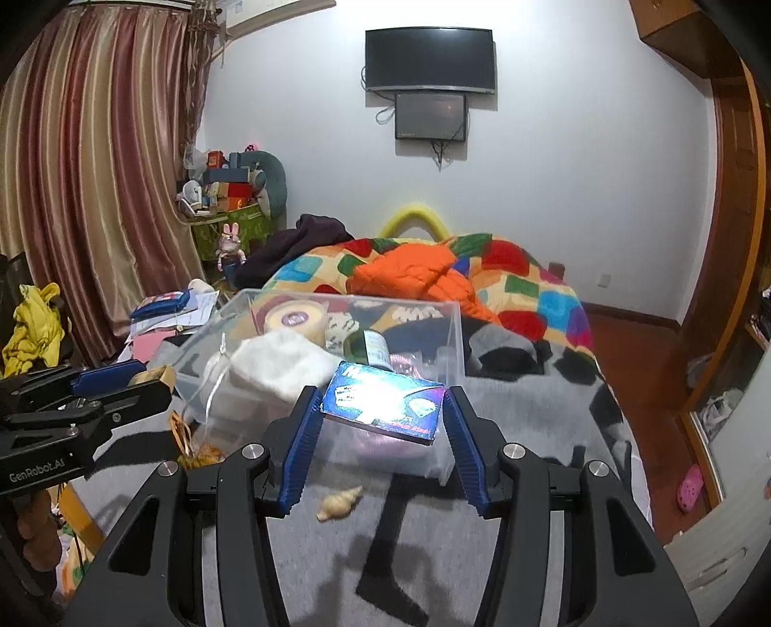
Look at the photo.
1. Suppose the gripper picks items starting from the bottom of the frame and working up. Which of the shell or the blue packet at column 365, row 397 does it pick first?
The shell
2. Which of the blue packet at column 365, row 397 or the shell survives longer if the picture is cropped downward from its top?
The shell
